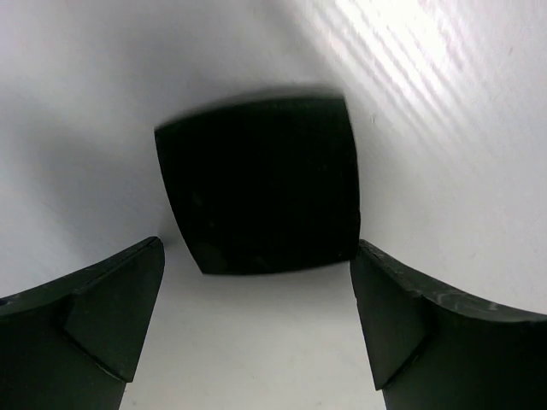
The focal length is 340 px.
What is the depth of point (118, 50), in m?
0.11
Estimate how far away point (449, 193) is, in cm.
13.4
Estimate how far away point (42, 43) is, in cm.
11.0
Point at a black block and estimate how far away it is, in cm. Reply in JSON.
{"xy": [261, 178], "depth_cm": 11.7}
